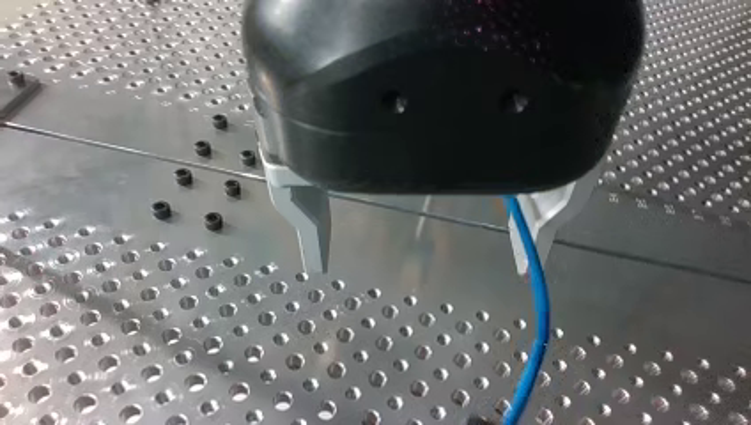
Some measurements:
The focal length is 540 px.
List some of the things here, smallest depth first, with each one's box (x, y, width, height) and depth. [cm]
black screw: [204, 212, 19, 20], 30.5 cm
black screw: [152, 200, 20, 20], 30.6 cm
black screw: [225, 181, 16, 17], 32.6 cm
black screw: [175, 168, 18, 18], 32.7 cm
black screw: [195, 140, 18, 18], 34.8 cm
black screw: [241, 151, 16, 15], 35.3 cm
black screw: [7, 71, 18, 16], 36.7 cm
black screw: [213, 113, 15, 16], 37.0 cm

